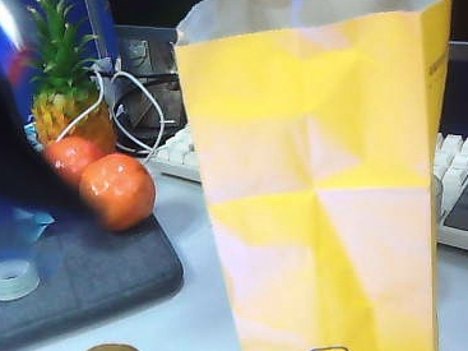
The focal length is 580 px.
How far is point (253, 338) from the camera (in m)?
0.298
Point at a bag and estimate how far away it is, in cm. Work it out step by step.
Pixel: (313, 72)
Opposite edges: (211, 222), (432, 231)
Size in pixels = sqrt((432 - 211)**2 + (231 - 222)**2) = 221 px
True size ~ 9.5 cm
Depth = focal length * true size / size in pixels = 580 * 9.5 / 221 = 24.9 cm
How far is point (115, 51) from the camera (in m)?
0.955
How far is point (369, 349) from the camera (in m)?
0.282
